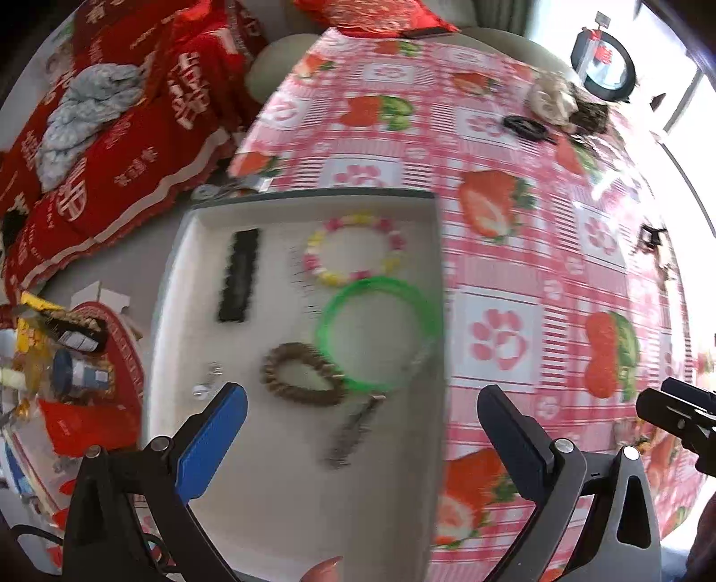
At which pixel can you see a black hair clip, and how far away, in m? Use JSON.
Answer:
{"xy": [240, 280], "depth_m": 0.201}

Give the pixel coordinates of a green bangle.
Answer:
(374, 334)

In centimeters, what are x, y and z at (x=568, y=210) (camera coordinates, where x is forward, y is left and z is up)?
(20.9, -20.9, 9.6)

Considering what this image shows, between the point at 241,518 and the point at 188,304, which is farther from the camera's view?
the point at 188,304

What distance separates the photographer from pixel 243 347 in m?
0.191

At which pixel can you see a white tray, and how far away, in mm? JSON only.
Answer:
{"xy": [278, 506], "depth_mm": 155}

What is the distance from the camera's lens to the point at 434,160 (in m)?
0.234

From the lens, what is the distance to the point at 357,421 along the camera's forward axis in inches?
6.66

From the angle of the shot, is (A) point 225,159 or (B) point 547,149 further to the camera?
(A) point 225,159

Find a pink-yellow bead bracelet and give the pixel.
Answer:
[354, 249]

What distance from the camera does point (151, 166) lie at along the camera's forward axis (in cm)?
66.9

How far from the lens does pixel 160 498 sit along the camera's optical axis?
4.2cm

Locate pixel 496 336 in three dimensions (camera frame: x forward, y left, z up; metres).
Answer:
(0.183, -0.098, -0.022)

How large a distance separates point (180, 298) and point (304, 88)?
1.052 ft

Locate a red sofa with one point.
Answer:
(112, 134)

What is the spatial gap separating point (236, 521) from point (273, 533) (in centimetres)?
3.2

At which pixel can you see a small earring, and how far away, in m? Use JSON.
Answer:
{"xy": [208, 381], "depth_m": 0.185}

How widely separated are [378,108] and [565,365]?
327mm

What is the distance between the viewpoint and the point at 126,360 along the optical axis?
0.416m

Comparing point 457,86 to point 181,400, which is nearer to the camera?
point 181,400

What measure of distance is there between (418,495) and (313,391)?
0.102 meters

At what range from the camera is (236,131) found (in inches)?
26.94

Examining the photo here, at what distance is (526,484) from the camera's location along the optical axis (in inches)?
2.42
